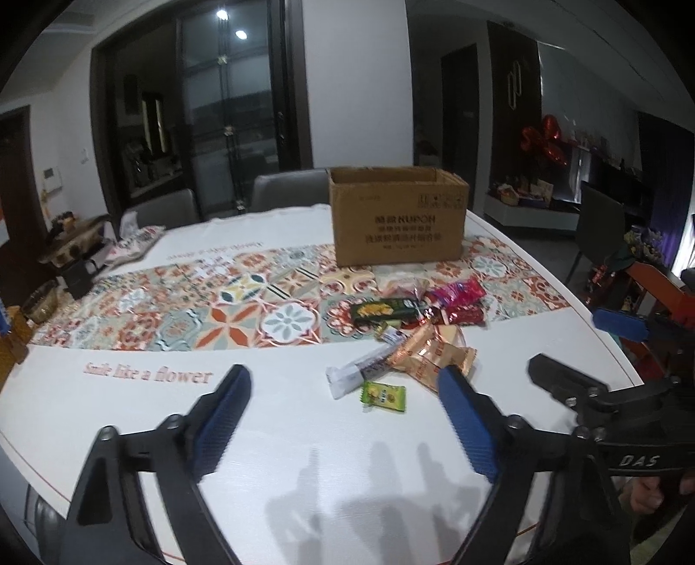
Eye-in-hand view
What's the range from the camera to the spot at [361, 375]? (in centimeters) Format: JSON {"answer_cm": 26.7}
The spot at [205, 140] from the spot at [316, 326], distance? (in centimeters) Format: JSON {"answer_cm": 162.6}
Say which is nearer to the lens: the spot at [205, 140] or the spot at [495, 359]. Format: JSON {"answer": "spot at [495, 359]"}
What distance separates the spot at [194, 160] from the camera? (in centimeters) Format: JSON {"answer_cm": 136.9}
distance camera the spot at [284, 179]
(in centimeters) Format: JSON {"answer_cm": 81.1}
